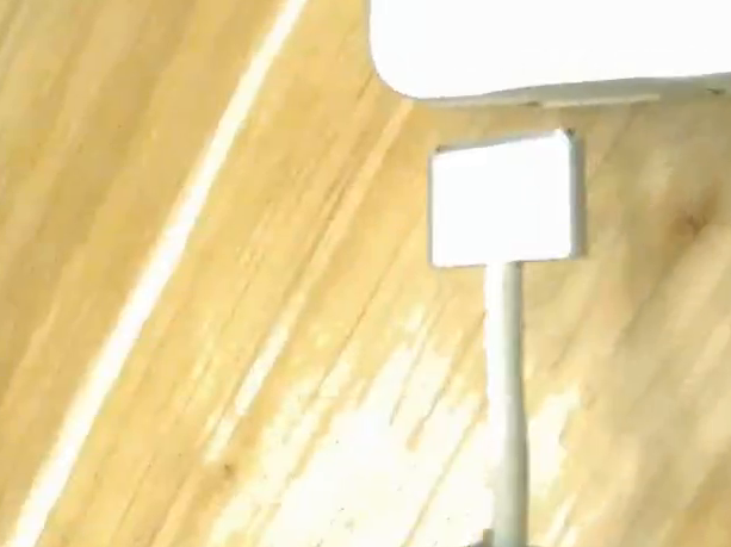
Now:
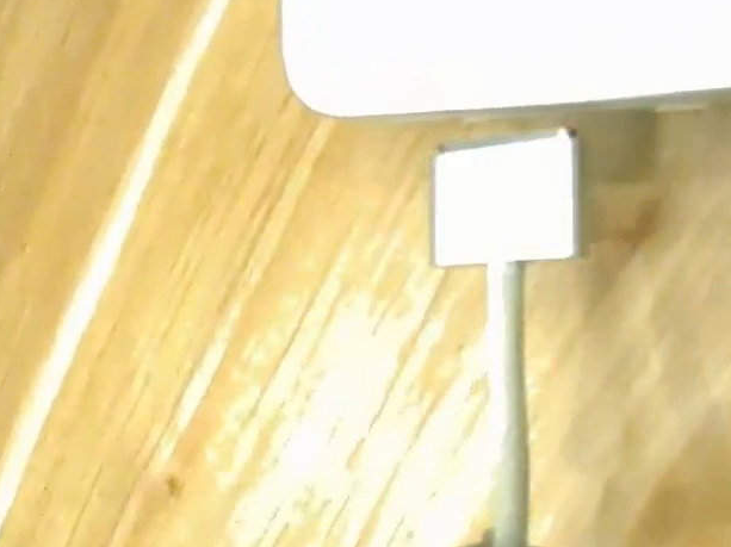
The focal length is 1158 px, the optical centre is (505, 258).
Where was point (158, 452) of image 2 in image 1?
[214, 438]
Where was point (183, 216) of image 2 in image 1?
[250, 207]
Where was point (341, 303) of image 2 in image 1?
[406, 288]
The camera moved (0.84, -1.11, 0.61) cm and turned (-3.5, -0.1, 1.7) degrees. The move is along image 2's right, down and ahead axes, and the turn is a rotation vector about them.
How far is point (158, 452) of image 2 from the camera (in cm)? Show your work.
Match in image 1: (214, 438)
Lens distortion: small
With the camera's turn undone = (214, 438) rotated by (3.5, 0.1, -1.7) degrees = (223, 375)
Parallax in y = 375 − 452 = -77 px
Pixels from centre = 375 − 258 = 117 px
Depth = (focal length × move down − pixels from centre × move ahead) / parallax = (1158 × (-1.11) − 117 × 0.61) / (-77) = (-1285.38 − 71.37) / (-77) = -1356.75 / (-77) = 17.6 cm
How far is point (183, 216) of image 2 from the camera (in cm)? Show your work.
Match in image 1: (250, 207)
Lens distortion: small
With the camera's turn undone = (250, 207) rotated by (3.5, 0.1, -1.7) degrees = (249, 143)
Parallax in y = 143 − 216 = -73 px
Pixels from centre = 143 − 258 = -115 px
Depth = (focal length × move down − pixels from centre × move ahead) / parallax = (1158 × (-1.11) − (-115) × 0.61) / (-73) = (-1285.38 − (-70.15)) / (-73) = -1215.23 / (-73) = 16.6 cm
